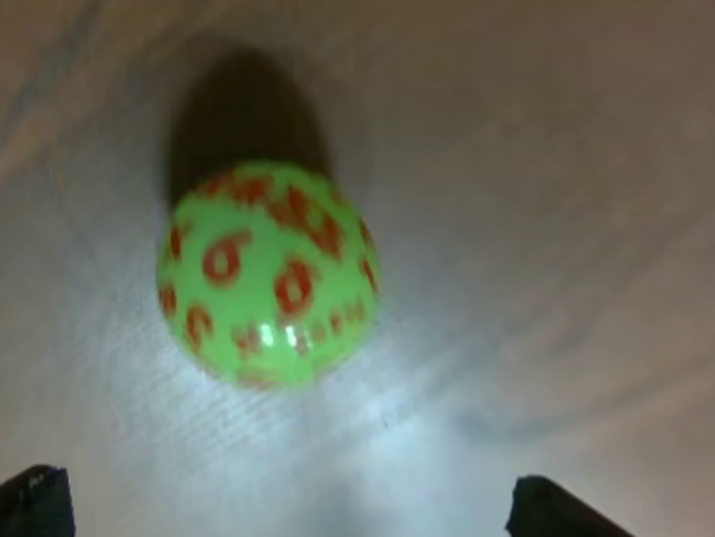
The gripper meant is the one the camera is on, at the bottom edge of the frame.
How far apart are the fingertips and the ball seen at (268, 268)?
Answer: The ball seen at (268, 268) is 7.3 cm away.
